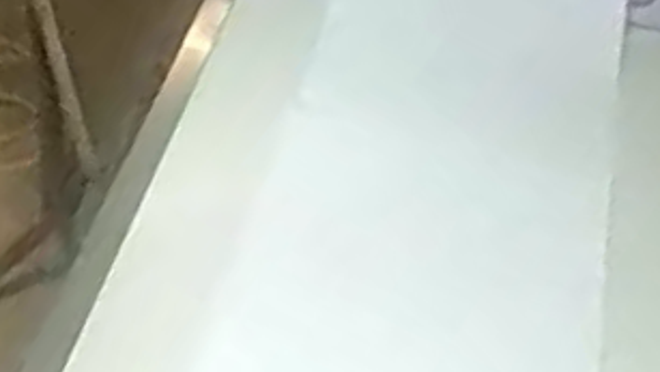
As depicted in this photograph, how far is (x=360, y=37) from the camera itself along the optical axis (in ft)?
4.580

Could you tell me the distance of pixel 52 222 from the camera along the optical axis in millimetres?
1558

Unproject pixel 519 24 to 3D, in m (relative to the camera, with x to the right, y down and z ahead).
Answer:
(0.180, -0.154, 1.225)

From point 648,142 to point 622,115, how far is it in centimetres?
3.0

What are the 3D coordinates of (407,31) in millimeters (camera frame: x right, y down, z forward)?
(81, -163, 1342)

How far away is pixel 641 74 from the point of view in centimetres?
82.7

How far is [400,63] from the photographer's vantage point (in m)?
1.371

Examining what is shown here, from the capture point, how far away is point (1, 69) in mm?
1891

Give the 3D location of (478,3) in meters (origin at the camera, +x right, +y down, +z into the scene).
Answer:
(0.144, -0.178, 1.244)

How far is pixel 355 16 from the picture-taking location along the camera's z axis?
1384 millimetres

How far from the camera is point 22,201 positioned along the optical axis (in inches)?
69.74

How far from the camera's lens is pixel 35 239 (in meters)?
1.593

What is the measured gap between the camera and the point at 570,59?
1197 mm

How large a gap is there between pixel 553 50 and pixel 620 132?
407 mm
